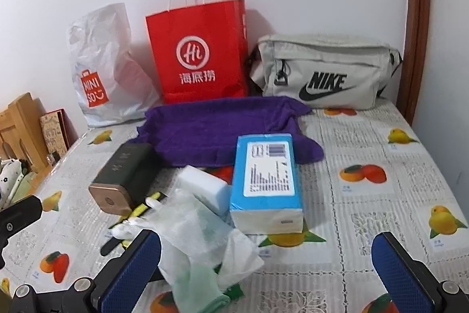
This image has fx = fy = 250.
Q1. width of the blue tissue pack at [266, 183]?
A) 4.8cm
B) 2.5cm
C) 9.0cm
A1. C

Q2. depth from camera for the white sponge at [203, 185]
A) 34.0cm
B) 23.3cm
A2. A

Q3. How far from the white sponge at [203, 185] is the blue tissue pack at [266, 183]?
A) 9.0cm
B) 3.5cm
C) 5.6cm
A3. A

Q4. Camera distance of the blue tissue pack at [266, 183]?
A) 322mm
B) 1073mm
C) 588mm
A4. A

